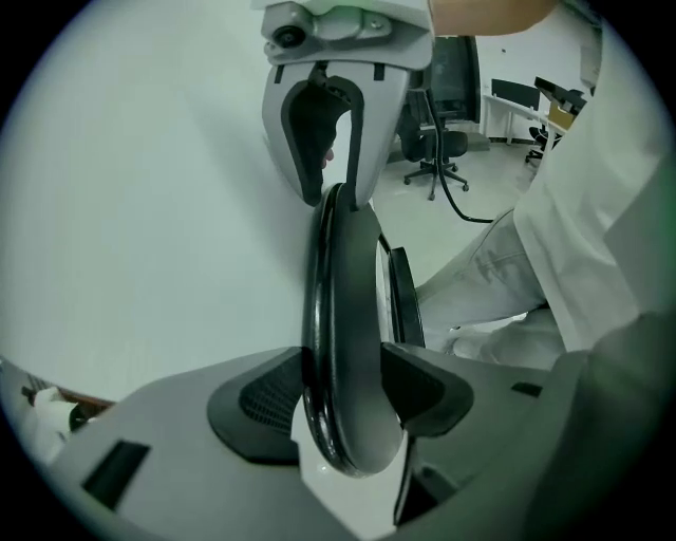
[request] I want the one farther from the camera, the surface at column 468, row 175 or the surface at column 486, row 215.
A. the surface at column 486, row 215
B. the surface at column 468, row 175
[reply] B
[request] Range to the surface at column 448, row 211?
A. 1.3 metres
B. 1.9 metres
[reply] A
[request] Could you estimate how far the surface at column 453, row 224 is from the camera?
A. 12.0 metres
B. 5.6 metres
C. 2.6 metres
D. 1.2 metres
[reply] D
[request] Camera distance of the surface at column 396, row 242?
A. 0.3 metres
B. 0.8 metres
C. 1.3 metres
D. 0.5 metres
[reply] C
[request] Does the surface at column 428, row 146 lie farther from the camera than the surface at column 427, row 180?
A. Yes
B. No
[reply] B
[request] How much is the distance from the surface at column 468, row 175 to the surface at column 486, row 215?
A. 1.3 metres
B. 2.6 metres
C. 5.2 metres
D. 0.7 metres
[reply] D
